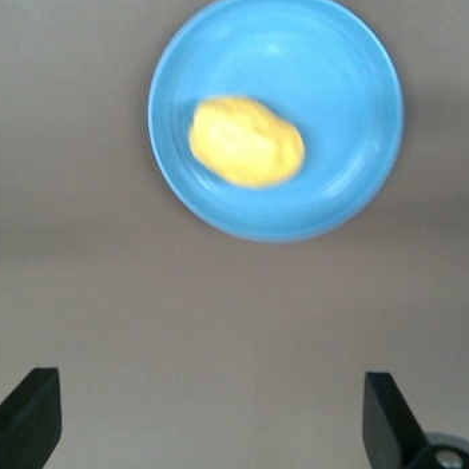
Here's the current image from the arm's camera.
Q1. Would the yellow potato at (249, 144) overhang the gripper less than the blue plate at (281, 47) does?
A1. Yes

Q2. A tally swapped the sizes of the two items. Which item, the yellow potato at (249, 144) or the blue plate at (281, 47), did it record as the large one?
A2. The yellow potato

